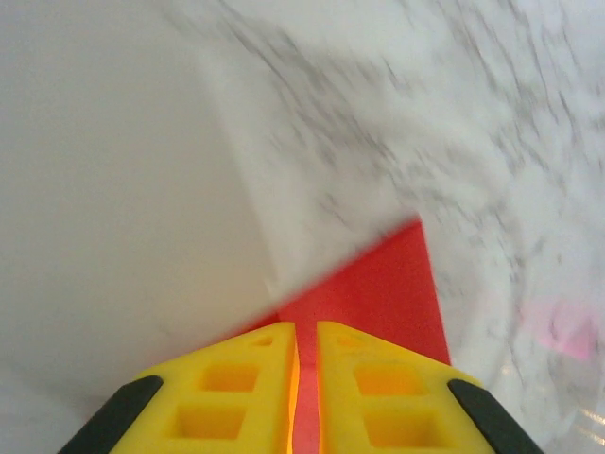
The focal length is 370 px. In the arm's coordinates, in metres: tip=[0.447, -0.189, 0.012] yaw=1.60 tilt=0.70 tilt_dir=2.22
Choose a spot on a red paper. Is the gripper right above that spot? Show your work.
Red paper: pixel (378, 285)
Where the gripper would land: (305, 340)
Offset right in the image ≈ 0.022 m
Offset up in the image ≈ 0.012 m
Image right, in the arm's axes = (cos(yaw), sin(yaw)) = (cos(1.60), sin(1.60)) = (-0.029, 1.000)
Image up, in the arm's axes = (-sin(yaw), cos(yaw)) = (-1.000, -0.029)
Move = offset right · image right + offset up · image up = 0.022 · (-0.029, 1.000) + 0.012 · (-1.000, -0.029) = (-0.013, 0.022) m
Goal = tip + move = (0.447, -0.189) + (-0.013, 0.022) = (0.434, -0.167) m
Length of the move = √((-0.013)² + 0.022²) = 0.026 m
Lined up (within 0.02 m)? 0.026 ≥ 0.02, so no
